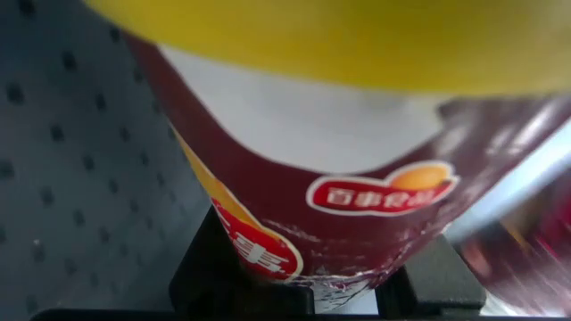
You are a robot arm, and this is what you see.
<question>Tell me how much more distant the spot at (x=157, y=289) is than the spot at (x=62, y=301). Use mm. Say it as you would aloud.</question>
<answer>fifty-three millimetres</answer>
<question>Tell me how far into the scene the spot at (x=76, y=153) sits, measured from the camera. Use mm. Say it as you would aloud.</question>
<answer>one hundred forty-nine millimetres</answer>
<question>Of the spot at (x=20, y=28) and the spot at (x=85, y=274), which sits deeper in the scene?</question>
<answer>the spot at (x=85, y=274)</answer>
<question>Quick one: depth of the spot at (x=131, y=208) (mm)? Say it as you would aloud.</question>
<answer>one hundred ninety-eight millimetres</answer>
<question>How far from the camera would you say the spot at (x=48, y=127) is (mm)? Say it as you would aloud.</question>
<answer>one hundred thirty-three millimetres</answer>
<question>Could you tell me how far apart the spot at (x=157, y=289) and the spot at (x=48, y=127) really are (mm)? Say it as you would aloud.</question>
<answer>one hundred fifty-six millimetres</answer>
